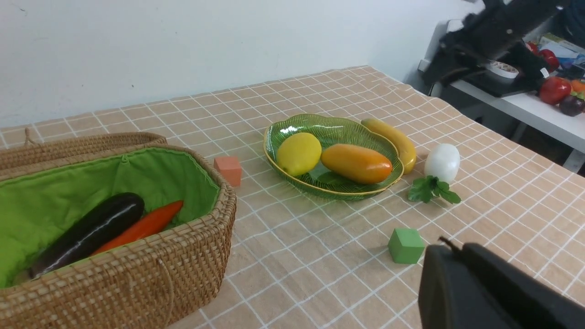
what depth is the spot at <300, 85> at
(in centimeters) 111.8 centimeters.
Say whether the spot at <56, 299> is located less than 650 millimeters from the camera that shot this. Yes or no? Yes
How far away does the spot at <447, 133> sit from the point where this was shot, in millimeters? I'd say 1034 millimeters.
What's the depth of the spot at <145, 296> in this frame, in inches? That's 15.2 inches.
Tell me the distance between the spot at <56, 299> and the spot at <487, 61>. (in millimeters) Around 546 millimeters.
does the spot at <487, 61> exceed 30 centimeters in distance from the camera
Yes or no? Yes
